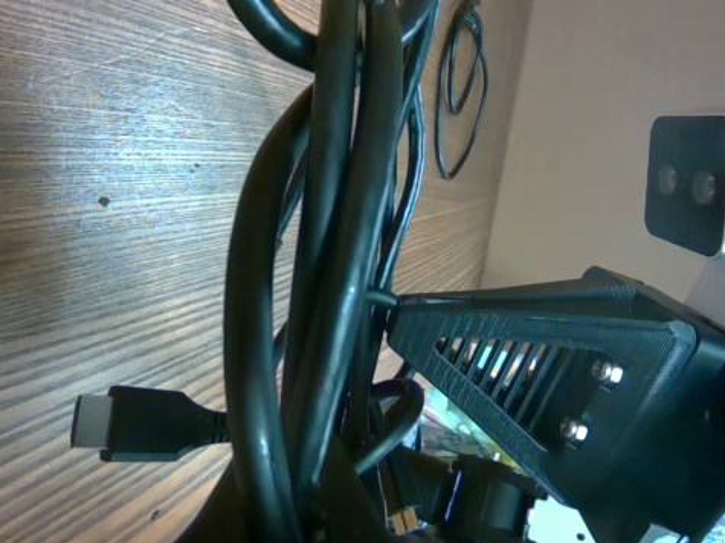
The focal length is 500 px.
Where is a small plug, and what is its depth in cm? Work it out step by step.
Location: (142, 424)
Edges: (149, 389), (149, 461)
Apparent size = 461 - 389 = 72 px
Actual size: about 2.0 cm
Depth = focal length * actual size / apparent size = 500 * 2.0 / 72 = 13.9 cm
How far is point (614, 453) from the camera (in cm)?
14.0
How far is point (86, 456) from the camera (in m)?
0.201
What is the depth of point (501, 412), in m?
0.147
